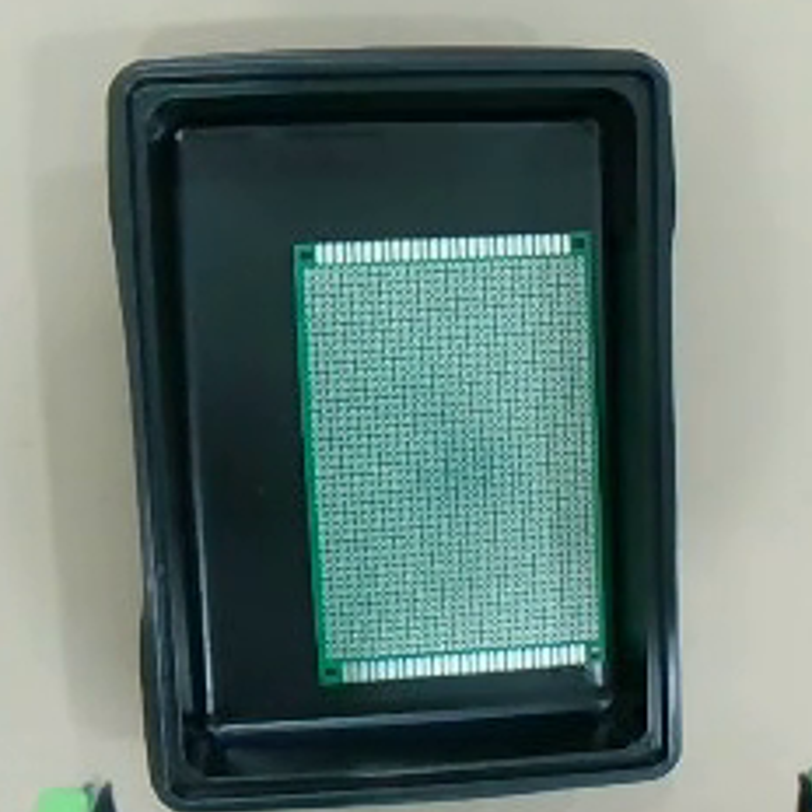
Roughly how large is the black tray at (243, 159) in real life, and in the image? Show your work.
Actual size ≈ 19.0 cm
Edge pixels: (384, 52), (422, 796)
Size in the image = √((422 − 384)² + (796 − 52)²) = 745 px
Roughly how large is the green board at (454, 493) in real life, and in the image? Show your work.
Actual size ≈ 11.9 cm
Edge pixels: (443, 241), (462, 674)
Size in the image = √((462 − 443)² + (674 − 241)²) = 433 px
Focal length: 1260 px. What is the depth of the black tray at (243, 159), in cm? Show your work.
Depth = focal length × actual size ÷ size in the image = 1260 × 19.0 ÷ 745 = 32.1 cm
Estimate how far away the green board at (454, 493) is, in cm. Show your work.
Depth = focal length × actual size ÷ size in the image = 1260 × 11.9 ÷ 433 = 34.6 cm
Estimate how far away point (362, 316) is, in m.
0.332
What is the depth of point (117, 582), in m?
0.332
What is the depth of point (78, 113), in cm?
32.0
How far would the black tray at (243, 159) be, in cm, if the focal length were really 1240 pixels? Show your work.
Depth = focal length × actual size ÷ size in the image = 1240 × 19.0 ÷ 745 = 31.6 cm
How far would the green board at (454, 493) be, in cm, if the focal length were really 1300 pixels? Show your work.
Depth = focal length × actual size ÷ size in the image = 1300 × 11.9 ÷ 433 = 35.7 cm
